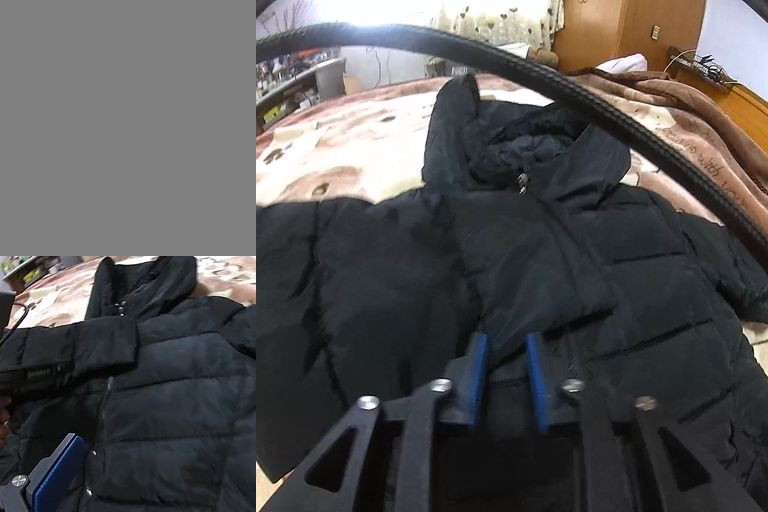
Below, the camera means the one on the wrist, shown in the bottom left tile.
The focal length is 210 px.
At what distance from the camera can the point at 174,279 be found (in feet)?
1.184

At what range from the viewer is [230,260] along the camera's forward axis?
1.688ft

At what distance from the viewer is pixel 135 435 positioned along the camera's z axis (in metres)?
0.241

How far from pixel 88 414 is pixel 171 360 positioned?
0.460 ft

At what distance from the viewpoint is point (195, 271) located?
357 mm

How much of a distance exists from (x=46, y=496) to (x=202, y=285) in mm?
519

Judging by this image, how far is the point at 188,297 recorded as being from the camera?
0.368 metres

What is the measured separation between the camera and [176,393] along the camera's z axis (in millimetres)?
251

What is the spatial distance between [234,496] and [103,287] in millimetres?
478

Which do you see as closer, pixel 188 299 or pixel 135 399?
pixel 135 399

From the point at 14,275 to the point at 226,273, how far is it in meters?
2.066

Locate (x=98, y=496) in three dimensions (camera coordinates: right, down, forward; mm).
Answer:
(-37, 122, 204)

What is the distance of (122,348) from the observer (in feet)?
1.082

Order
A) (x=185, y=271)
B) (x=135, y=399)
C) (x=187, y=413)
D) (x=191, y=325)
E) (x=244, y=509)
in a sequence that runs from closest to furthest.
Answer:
(x=244, y=509)
(x=187, y=413)
(x=135, y=399)
(x=191, y=325)
(x=185, y=271)

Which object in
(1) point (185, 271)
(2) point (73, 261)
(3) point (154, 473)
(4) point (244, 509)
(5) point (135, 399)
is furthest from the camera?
(2) point (73, 261)

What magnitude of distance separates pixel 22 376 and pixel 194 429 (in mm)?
184

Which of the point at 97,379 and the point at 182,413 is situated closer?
the point at 182,413

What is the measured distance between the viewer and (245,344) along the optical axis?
0.790 ft

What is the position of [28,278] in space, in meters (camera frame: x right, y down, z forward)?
(-1.021, -0.988, 1.693)

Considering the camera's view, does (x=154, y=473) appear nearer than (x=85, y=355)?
Yes

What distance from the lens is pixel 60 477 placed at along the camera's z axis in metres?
0.090

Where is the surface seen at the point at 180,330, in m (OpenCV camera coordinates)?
(0.082, -0.085, 0.317)

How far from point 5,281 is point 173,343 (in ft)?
7.066
